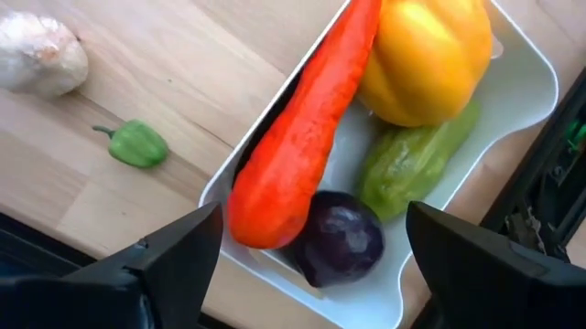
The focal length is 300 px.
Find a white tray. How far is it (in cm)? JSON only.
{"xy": [513, 101], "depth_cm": 21.0}
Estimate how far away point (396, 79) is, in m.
0.164
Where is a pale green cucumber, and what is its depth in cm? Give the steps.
Pixel: (412, 159)
Edges: (388, 129), (443, 172)
Span in pixels = √((443 - 388)² + (172 - 129)²) = 70 px
True span ≈ 4.8 cm
Depth = focal length · true span / span in pixels = 300 · 4.8 / 70 = 20.6 cm
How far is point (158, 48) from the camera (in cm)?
20.4
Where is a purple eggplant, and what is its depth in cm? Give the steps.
Pixel: (341, 238)
Edges: (315, 287), (359, 203)
Span in pixels = √((359 - 315)² + (287 - 203)²) = 95 px
True span ≈ 6.0 cm
Depth = focal length · true span / span in pixels = 300 · 6.0 / 95 = 18.9 cm
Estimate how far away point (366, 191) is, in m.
0.209
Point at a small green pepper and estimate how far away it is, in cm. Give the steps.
Pixel: (138, 143)
Edges: (120, 161), (140, 121)
Span in pixels = √((140 - 120)² + (161 - 121)²) = 45 px
True span ≈ 2.9 cm
Depth = focal length · true span / span in pixels = 300 · 2.9 / 45 = 19.3 cm
